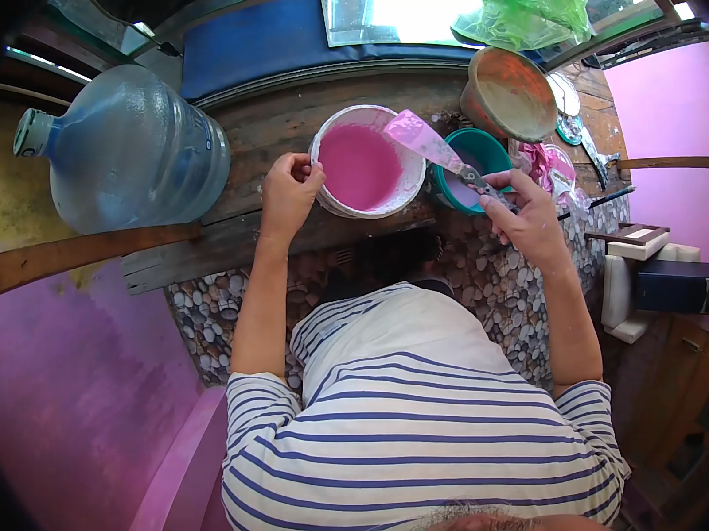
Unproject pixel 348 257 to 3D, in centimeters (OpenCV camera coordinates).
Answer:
(-2.8, -3.6, 128.2)

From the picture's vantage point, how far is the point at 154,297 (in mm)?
1292

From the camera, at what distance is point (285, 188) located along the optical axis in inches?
12.78

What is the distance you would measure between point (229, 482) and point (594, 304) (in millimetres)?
2492

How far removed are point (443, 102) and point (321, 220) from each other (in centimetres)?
42.9

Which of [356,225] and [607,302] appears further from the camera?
[607,302]

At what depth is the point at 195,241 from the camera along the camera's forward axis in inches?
23.01

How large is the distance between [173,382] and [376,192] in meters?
1.501

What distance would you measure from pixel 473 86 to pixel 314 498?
26.47 inches

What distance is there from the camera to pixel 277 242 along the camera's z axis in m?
0.331

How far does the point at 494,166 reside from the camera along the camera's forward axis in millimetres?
475

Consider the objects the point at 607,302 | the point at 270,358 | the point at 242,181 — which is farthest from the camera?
the point at 607,302

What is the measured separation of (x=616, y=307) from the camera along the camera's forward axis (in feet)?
3.666

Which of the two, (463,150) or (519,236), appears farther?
(463,150)

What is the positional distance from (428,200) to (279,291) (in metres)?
0.407

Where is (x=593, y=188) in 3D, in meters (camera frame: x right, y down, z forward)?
(0.823, -0.268, 0.643)

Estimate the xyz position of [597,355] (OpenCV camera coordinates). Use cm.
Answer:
(35.2, 13.3, 26.1)

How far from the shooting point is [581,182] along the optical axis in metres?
0.636

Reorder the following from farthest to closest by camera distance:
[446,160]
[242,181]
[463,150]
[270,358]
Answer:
1. [242,181]
2. [463,150]
3. [270,358]
4. [446,160]

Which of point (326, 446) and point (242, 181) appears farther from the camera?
point (242, 181)

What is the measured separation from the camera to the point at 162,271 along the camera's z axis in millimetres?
599

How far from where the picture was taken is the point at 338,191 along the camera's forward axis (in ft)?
1.922

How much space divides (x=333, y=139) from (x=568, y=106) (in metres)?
0.808
